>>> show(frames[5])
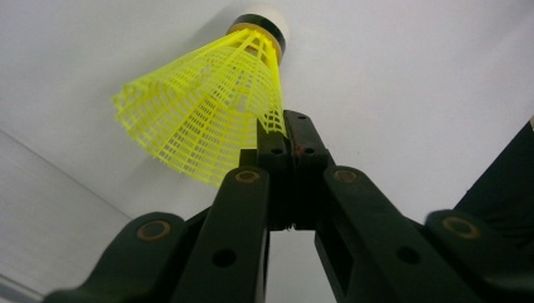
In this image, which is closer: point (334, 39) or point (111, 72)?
point (111, 72)

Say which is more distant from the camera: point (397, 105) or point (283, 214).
point (397, 105)

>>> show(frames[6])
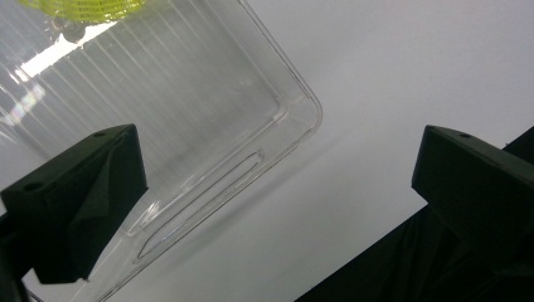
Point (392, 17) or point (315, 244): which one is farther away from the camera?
point (315, 244)

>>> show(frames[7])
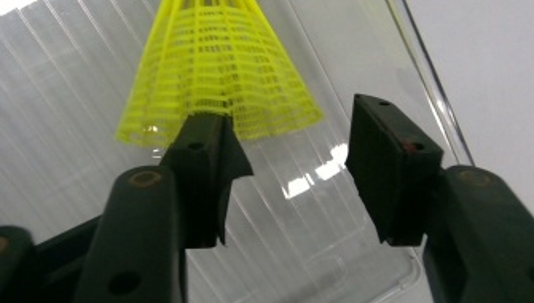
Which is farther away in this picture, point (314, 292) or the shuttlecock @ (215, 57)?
point (314, 292)

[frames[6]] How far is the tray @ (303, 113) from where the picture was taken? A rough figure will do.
0.20 m

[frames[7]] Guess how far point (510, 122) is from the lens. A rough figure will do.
0.17 m

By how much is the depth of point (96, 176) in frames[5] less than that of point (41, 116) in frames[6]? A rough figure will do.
0.04 m

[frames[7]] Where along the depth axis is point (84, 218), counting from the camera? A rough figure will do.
0.15 m

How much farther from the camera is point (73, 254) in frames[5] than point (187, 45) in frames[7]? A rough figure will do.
0.04 m

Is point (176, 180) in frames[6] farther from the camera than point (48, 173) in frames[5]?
yes

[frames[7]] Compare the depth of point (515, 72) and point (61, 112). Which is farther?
point (515, 72)

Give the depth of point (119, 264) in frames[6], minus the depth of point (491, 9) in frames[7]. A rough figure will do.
0.05 m

